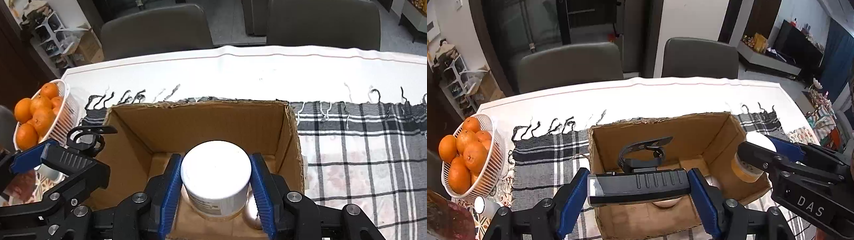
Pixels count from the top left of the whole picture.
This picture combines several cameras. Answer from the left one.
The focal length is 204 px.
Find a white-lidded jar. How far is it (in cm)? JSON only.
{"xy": [216, 173], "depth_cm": 10.6}
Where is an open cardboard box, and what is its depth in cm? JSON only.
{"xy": [199, 110], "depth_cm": 23.8}
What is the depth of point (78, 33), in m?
1.347
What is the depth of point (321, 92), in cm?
39.0
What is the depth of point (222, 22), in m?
1.878
